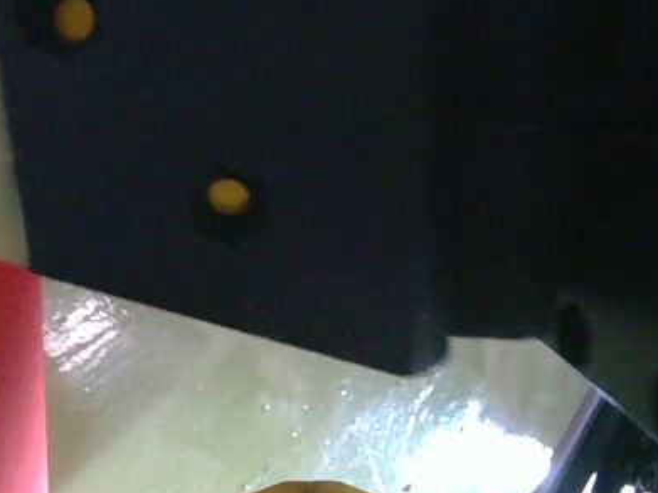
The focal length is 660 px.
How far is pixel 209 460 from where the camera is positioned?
121mm

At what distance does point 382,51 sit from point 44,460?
8.1cm

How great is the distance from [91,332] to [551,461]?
0.776 ft

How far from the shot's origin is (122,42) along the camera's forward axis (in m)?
0.045

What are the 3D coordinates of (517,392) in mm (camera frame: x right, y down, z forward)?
(68, 53, 239)

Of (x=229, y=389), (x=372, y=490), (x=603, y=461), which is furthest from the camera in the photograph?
(x=603, y=461)

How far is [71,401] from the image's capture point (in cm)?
9.7

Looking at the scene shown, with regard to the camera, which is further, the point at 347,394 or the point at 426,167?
the point at 347,394

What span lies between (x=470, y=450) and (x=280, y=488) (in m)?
0.143

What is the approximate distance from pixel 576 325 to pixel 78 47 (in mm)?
50

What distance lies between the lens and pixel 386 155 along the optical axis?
48 mm

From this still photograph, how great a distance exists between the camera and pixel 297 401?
14.0 cm

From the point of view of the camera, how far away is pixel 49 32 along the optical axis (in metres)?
0.045

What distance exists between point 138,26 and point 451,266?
3.2 centimetres

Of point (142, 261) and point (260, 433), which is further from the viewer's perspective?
point (260, 433)

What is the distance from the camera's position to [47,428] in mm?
94

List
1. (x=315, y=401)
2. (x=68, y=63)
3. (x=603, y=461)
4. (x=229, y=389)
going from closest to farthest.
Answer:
(x=68, y=63) → (x=229, y=389) → (x=315, y=401) → (x=603, y=461)

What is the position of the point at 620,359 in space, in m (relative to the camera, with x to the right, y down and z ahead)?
(0.025, 0.010, 0.057)

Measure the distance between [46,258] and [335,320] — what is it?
2.3 centimetres

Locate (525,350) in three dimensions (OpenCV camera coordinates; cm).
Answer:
(7.1, 3.8, 24.0)

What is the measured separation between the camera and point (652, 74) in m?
0.053

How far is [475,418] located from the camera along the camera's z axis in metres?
0.213

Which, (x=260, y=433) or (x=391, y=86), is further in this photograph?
(x=260, y=433)
